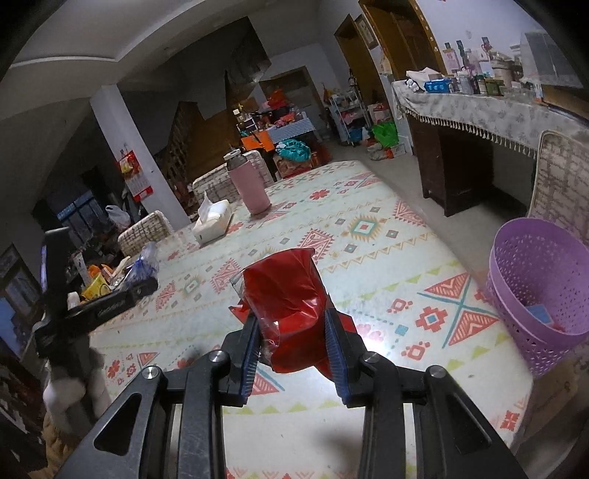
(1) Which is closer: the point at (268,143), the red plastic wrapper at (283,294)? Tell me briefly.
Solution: The red plastic wrapper at (283,294) is closer to the camera.
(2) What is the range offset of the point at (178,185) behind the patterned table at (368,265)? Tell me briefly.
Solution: Estimated 3.100 m.
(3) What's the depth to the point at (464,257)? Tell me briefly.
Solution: The point at (464,257) sits about 1.059 m away.
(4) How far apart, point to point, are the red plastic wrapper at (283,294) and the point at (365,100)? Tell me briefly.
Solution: Roughly 4.228 m.
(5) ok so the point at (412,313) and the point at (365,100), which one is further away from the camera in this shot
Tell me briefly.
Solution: Probably the point at (365,100).
